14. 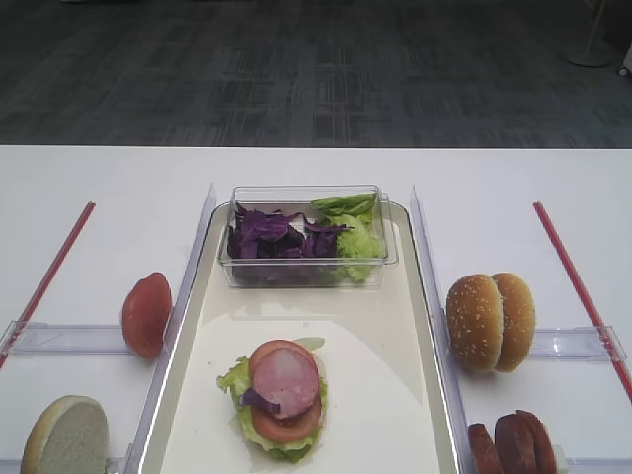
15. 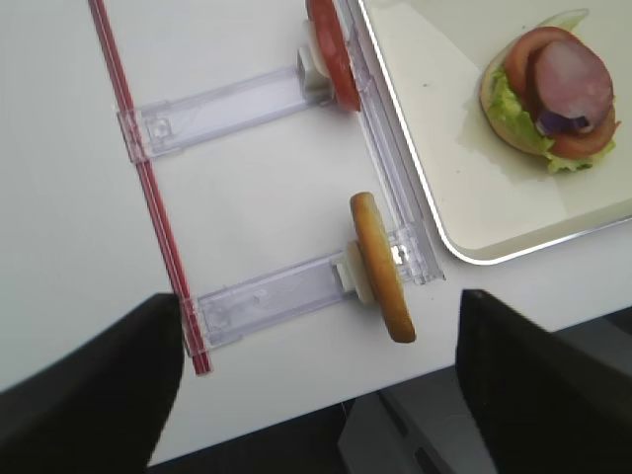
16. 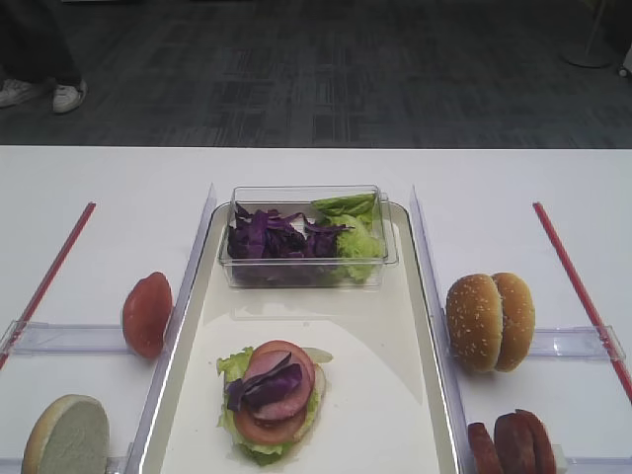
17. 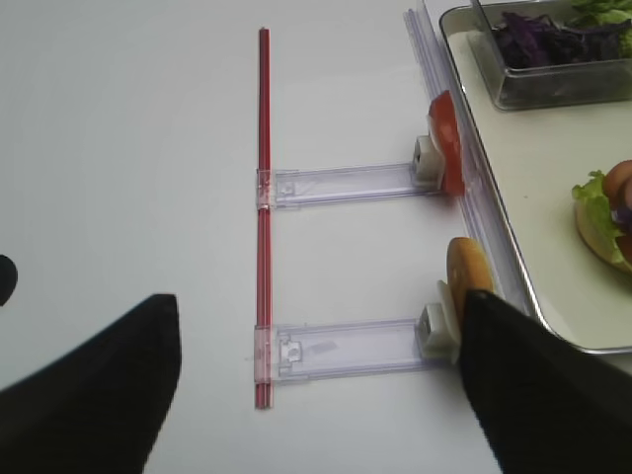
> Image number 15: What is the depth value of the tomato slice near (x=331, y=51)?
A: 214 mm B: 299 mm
B
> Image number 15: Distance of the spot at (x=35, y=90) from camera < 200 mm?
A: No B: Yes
A
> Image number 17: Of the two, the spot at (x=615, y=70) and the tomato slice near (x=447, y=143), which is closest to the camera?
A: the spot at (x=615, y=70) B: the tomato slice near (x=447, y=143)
B
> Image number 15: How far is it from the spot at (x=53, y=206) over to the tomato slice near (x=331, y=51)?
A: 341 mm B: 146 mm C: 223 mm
C
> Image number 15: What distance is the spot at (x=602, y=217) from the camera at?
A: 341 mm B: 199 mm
A
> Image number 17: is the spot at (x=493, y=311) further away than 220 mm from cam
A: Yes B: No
B
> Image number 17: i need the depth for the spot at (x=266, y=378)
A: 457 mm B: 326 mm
B
